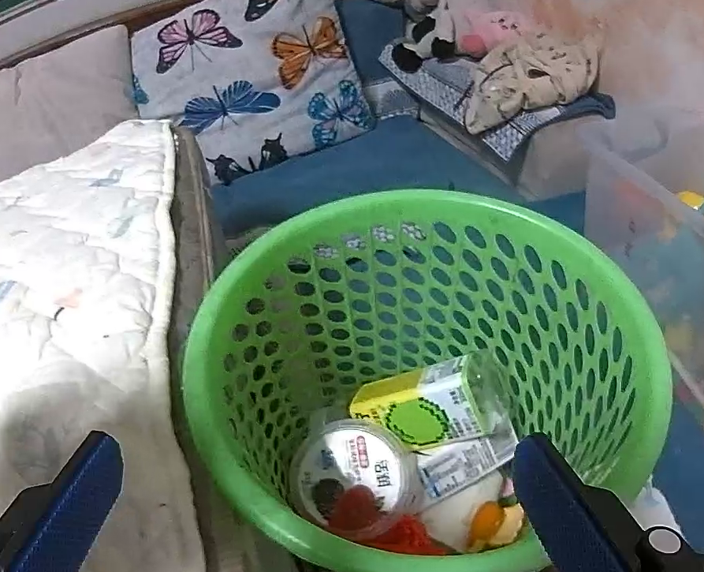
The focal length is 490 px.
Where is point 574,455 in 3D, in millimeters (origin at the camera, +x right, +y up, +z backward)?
(153, -114, -293)

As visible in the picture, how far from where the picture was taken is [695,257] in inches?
16.83

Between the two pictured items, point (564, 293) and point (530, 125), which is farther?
point (530, 125)

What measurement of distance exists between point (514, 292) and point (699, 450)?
0.364m

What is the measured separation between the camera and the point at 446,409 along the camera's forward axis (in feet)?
1.069

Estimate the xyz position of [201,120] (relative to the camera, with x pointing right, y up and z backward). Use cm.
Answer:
(-35.9, 40.4, -108.9)

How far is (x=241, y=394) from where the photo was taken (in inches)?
10.86

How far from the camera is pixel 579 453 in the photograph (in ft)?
0.937

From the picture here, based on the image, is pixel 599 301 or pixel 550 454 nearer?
pixel 550 454

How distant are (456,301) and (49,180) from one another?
0.491 m

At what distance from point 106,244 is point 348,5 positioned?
112.9cm

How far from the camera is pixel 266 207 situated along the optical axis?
1.016m

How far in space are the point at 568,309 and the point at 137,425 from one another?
0.281m

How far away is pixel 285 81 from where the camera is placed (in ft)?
3.665

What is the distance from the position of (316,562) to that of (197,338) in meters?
0.135

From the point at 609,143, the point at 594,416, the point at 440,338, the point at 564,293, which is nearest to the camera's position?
the point at 594,416

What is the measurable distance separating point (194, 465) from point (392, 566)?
0.339ft

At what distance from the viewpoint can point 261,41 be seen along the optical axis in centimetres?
107.2

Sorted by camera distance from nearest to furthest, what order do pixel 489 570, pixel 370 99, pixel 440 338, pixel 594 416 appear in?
pixel 489 570, pixel 594 416, pixel 440 338, pixel 370 99

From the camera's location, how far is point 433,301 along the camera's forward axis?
394 mm

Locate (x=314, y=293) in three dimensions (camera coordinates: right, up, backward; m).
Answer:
(-0.027, -0.005, -0.351)

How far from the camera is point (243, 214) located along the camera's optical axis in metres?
1.006

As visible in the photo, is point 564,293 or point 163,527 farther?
point 564,293
